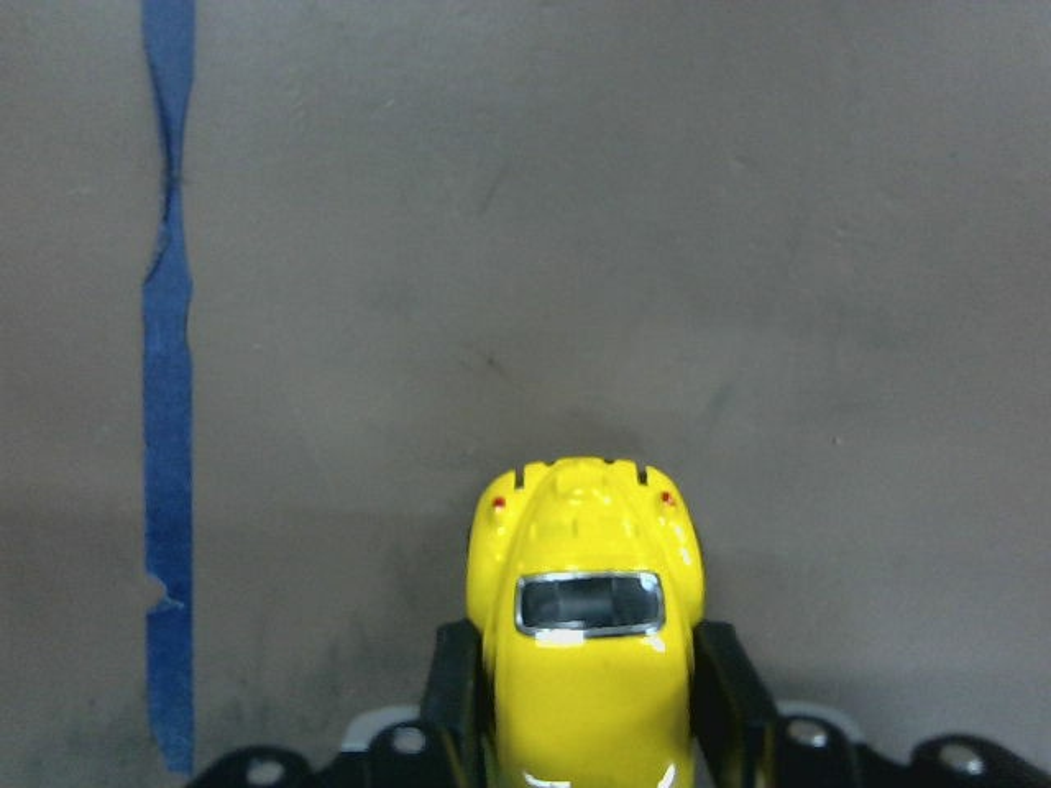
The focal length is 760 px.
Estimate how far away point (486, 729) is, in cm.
14.0
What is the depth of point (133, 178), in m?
0.152
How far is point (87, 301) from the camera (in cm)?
15.5
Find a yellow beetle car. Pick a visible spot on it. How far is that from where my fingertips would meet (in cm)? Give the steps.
Where the fingertips would meet: pixel (586, 674), depth: about 16.0 cm
Yellow beetle car: pixel (585, 573), depth: about 13.8 cm
Ahead = object depth - fingertip depth = 13.8 - 16.0 = -2.2 cm
Right of the fingertips: about -0.2 cm
Down from the fingertips: about -2.6 cm
Total distance = sqrt(ahead^2 + right^2 + down^2) = sqrt((-2.2)^2 + (-0.2)^2 + (-2.6)^2) = 3.4 cm
